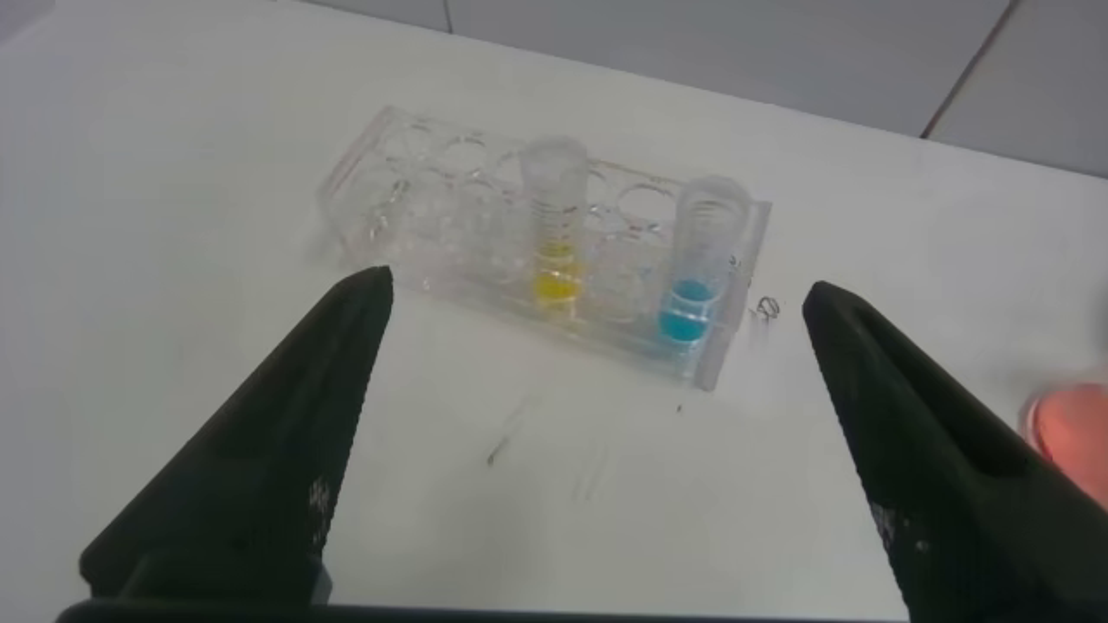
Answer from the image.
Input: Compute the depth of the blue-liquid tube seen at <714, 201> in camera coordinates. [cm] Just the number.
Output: 24.0
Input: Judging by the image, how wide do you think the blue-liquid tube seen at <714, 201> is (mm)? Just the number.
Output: 28
